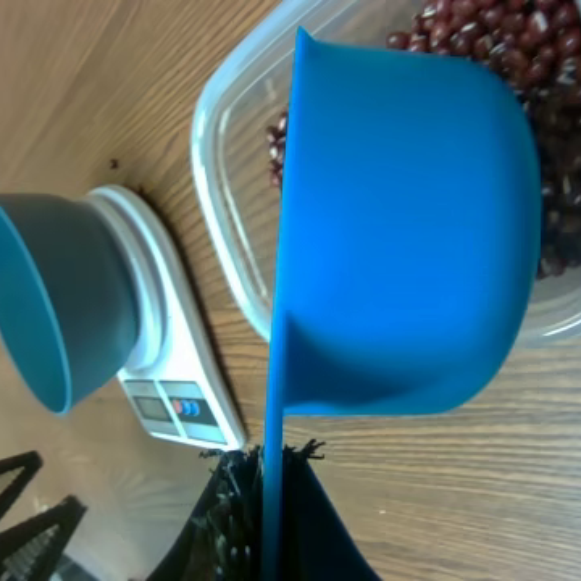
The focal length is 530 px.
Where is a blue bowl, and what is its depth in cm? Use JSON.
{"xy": [50, 267], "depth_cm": 31.5}
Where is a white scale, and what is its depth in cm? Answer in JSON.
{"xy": [170, 376], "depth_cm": 41.0}
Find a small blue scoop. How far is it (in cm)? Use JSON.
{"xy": [409, 215], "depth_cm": 10.1}
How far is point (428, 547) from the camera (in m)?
0.289
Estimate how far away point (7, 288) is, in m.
0.440
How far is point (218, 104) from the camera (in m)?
0.197
